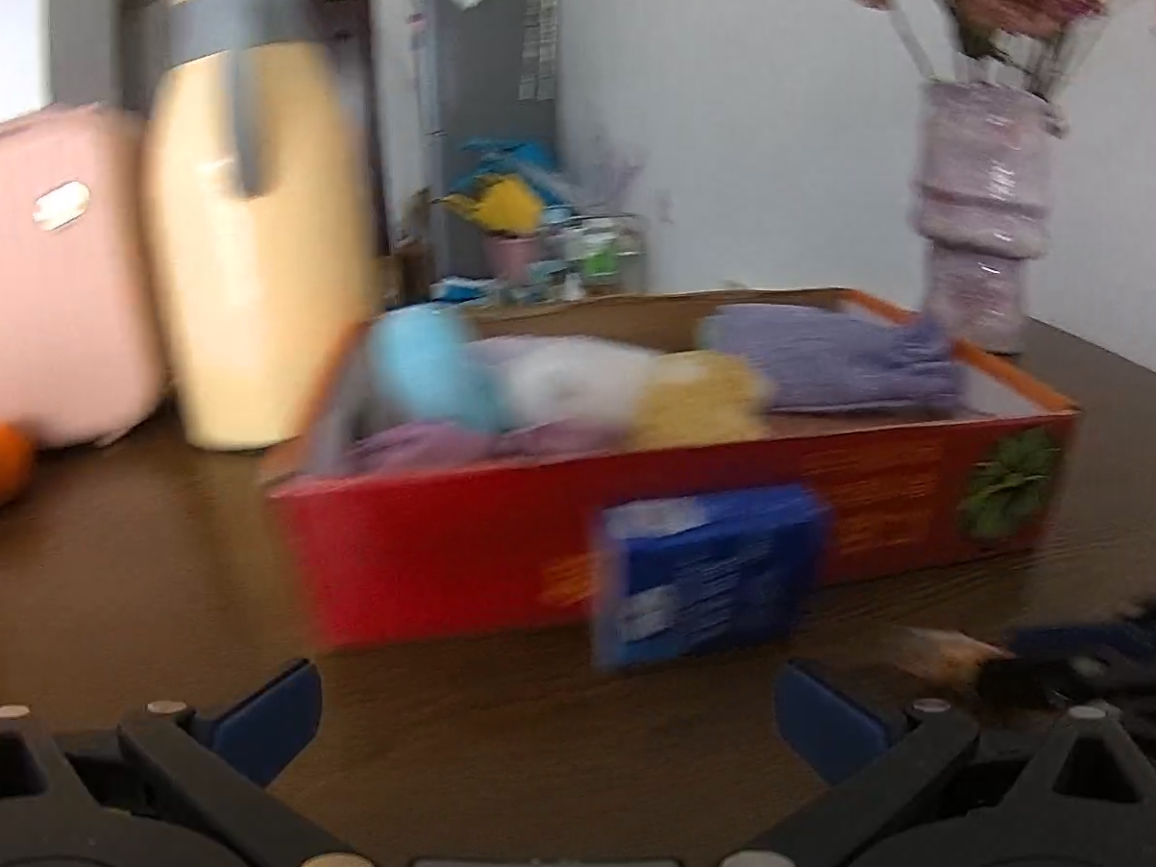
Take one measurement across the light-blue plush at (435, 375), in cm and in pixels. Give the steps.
True size ≈ 4.3 cm
Edge pixels: (386, 401), (475, 356)
Size in the image = sqrt((475 - 386)^2 + (401 - 356)^2) = 100 px
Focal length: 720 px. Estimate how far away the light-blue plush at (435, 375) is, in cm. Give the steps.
Distance = focal length * true size / size in the image = 720 * 4.3 / 100 = 31.0 cm
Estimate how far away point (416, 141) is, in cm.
382.3
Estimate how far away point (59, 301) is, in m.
0.38
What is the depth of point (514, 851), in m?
0.17
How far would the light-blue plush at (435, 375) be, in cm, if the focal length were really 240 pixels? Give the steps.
Distance = focal length * true size / size in the image = 240 * 4.3 / 100 = 10.3 cm
